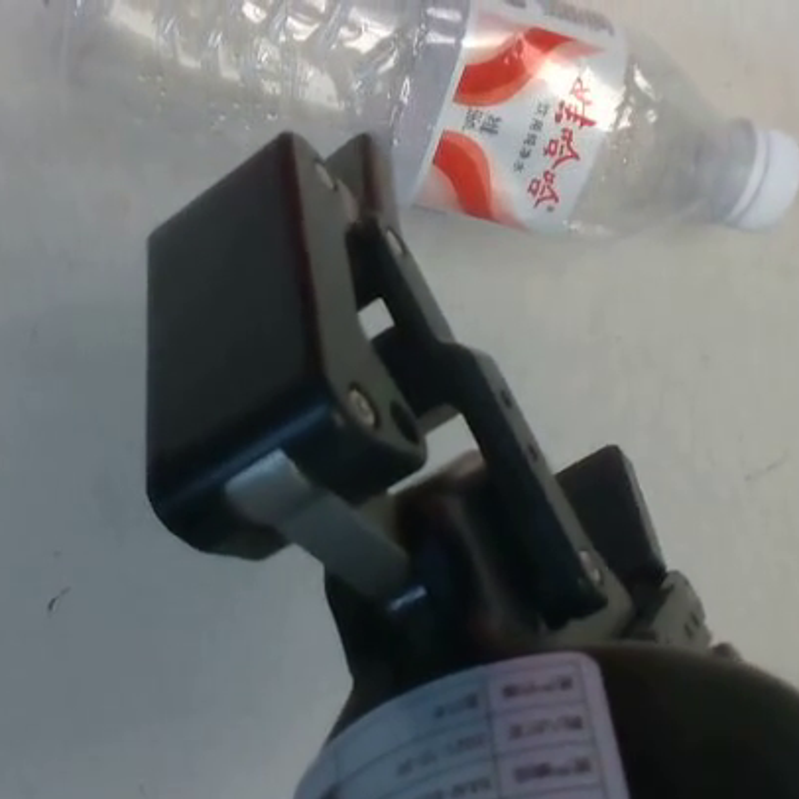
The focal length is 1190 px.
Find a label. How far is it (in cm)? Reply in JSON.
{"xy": [542, 69], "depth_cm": 33.8}
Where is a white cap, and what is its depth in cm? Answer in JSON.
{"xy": [778, 168], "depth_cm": 37.2}
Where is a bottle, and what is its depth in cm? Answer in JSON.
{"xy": [532, 117], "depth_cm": 34.3}
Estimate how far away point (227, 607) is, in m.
0.52
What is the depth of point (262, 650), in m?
0.54
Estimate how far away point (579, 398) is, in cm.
46.7
